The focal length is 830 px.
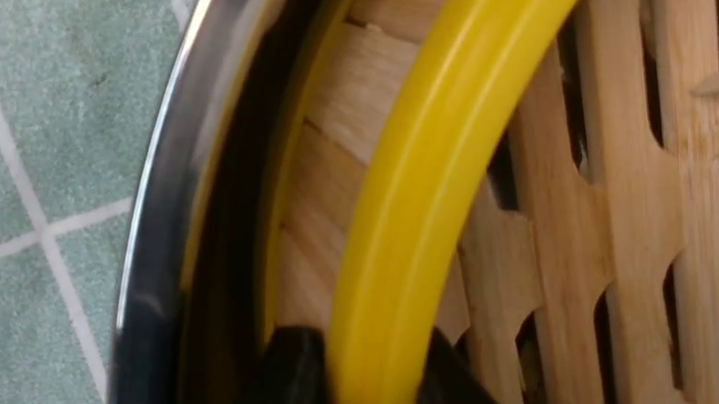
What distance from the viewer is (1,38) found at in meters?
0.161

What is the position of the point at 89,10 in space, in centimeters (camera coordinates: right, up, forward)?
(-5.5, 3.9, 16.6)

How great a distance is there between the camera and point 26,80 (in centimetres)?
16.3

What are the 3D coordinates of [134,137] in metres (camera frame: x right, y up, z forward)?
(-0.046, 0.013, 0.170)

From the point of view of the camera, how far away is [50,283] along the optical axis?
0.549 ft

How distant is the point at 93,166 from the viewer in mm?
168

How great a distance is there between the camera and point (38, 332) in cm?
16.8

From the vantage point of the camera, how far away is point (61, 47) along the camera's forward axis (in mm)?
165

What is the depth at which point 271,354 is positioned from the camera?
10.5 cm

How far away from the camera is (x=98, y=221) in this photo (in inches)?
6.66

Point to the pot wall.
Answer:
(182, 132)
